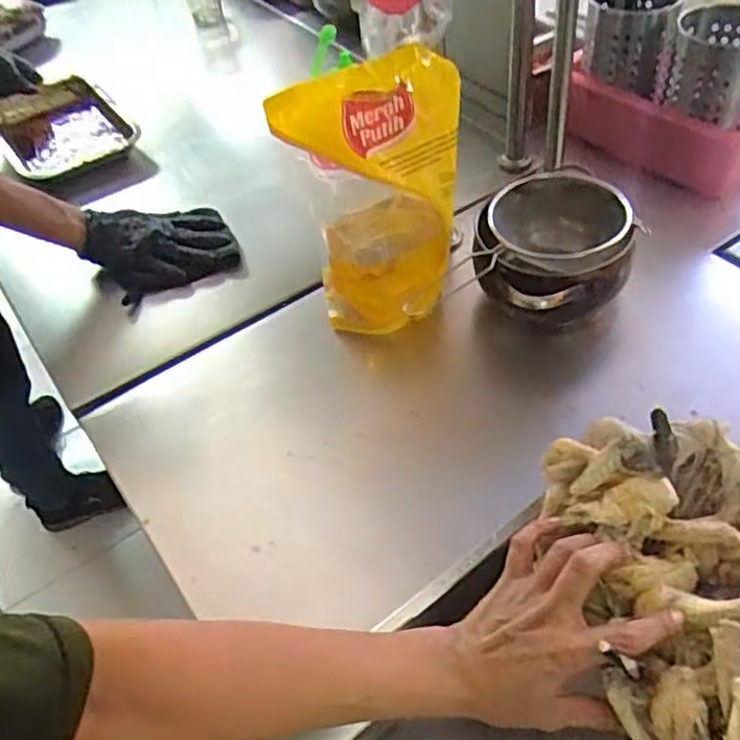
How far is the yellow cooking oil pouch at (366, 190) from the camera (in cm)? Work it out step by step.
Opposite edges: (366, 60), (364, 335)
Physical size ≈ 29.2 cm
Size in pixels = sqrt((366 - 364)^2 + (335 - 60)^2) = 275 px
Focal length ≈ 710 px
Distance from the camera = focal length * physical size / size in pixels = 710 * 29.2 / 275 = 75.4 cm
